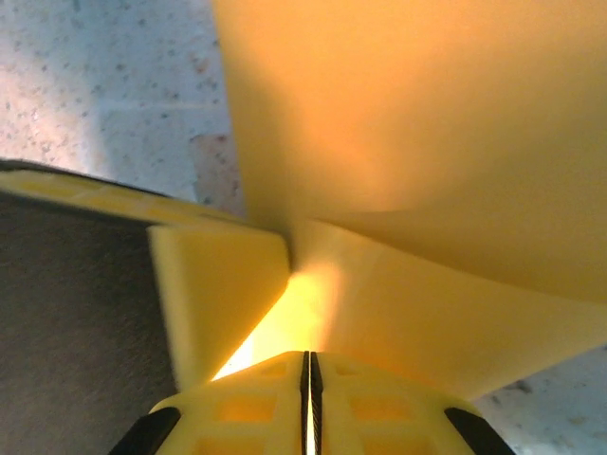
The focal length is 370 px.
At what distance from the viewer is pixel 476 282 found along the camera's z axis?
0.071 meters

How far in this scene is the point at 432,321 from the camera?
78mm

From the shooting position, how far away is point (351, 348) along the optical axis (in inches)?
3.67

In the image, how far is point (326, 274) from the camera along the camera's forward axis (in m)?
0.092

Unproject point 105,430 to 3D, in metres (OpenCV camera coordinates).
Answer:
(-0.036, 0.036, 0.066)

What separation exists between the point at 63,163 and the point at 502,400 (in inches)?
7.38

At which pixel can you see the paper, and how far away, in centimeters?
(428, 142), 7.0 centimeters

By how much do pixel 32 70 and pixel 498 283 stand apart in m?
0.195

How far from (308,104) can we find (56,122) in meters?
0.134

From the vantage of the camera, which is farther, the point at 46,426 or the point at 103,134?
the point at 103,134

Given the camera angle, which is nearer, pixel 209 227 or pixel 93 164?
pixel 209 227

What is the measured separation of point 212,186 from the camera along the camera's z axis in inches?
4.32

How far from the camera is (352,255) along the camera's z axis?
8.6 centimetres

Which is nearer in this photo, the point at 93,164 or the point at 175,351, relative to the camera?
the point at 175,351

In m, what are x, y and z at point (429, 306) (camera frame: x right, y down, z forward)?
(0.026, 0.016, 0.078)

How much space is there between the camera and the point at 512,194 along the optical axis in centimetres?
6.4

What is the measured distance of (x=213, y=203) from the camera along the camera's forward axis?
112mm
